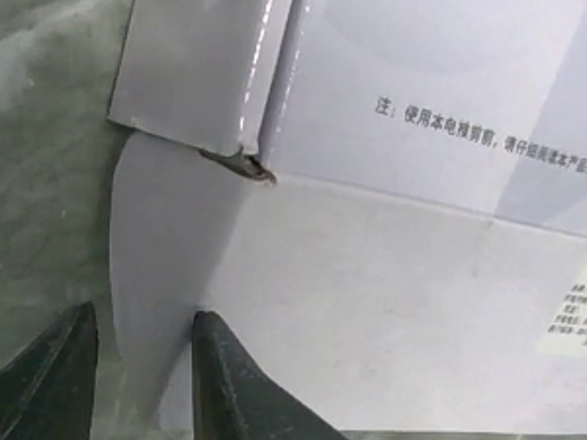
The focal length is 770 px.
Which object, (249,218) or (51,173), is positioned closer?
(249,218)

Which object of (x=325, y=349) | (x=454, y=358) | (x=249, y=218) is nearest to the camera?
(x=249, y=218)

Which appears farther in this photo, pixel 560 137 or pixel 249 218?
pixel 560 137

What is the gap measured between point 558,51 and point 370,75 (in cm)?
5.4

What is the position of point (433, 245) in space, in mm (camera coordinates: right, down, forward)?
(31, 6, 179)

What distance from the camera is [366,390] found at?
0.620 ft

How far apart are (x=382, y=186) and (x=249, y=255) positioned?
32mm

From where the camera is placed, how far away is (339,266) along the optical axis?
0.168m

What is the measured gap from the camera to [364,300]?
176mm

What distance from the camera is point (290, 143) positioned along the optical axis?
0.147 meters

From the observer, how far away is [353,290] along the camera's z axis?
0.567ft

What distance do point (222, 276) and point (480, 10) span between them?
0.077m

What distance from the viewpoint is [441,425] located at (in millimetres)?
211

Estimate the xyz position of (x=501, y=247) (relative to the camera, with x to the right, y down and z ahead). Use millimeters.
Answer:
(49, 7, 192)

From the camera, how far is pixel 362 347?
182 mm

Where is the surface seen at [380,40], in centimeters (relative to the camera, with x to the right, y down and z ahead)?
(1.6, -3.5, 15.4)

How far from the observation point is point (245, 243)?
153 millimetres

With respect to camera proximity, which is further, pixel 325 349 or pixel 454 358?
pixel 454 358

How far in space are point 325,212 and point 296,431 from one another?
0.076m

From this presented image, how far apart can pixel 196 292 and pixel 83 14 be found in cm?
7.4

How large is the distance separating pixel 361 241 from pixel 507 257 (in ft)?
0.150

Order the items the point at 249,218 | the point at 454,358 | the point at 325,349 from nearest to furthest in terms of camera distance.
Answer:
1. the point at 249,218
2. the point at 325,349
3. the point at 454,358

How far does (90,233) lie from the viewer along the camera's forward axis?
193mm
